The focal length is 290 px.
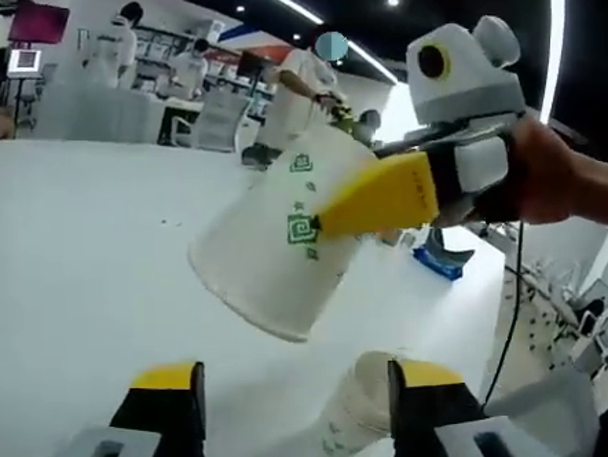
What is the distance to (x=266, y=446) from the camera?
0.719 ft

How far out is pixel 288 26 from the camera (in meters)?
4.742

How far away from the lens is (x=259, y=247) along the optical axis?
0.362ft

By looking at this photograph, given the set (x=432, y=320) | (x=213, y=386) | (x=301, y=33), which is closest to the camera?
(x=213, y=386)

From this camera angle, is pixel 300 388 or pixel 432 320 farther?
pixel 432 320

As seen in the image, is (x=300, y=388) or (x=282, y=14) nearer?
(x=300, y=388)

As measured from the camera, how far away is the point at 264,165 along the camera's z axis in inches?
44.94

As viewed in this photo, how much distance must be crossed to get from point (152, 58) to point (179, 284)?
16.869 feet

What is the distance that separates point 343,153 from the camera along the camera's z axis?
0.119 m

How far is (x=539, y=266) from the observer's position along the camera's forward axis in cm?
350.9

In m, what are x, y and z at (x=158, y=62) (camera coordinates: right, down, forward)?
(-2.479, -2.864, 3.959)

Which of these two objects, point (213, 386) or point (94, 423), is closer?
point (94, 423)

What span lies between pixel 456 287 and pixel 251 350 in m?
0.678

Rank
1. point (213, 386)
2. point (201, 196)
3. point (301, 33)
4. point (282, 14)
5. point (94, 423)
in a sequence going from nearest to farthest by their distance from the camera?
point (94, 423) < point (213, 386) < point (201, 196) < point (282, 14) < point (301, 33)

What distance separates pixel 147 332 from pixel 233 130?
2.410m

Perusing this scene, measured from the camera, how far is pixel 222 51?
453.0 centimetres

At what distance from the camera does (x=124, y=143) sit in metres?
0.872

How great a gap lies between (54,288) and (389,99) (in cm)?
640.0

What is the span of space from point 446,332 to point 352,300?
0.724ft

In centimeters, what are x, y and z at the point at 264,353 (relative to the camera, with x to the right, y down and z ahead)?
(-4.8, 15.5, 33.6)

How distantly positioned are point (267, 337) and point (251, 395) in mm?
98

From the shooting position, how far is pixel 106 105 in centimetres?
76.2

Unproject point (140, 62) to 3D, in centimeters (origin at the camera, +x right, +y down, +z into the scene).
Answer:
(-271.4, -279.1, 373.1)
